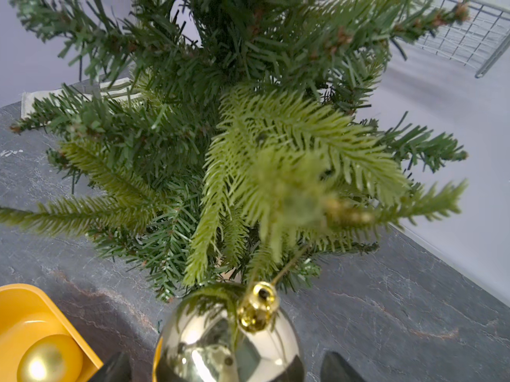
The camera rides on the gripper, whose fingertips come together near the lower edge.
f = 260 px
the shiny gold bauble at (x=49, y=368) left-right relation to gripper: left
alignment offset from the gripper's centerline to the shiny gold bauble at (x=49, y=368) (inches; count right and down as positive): (-7, 6)
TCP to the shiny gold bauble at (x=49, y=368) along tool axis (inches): 4
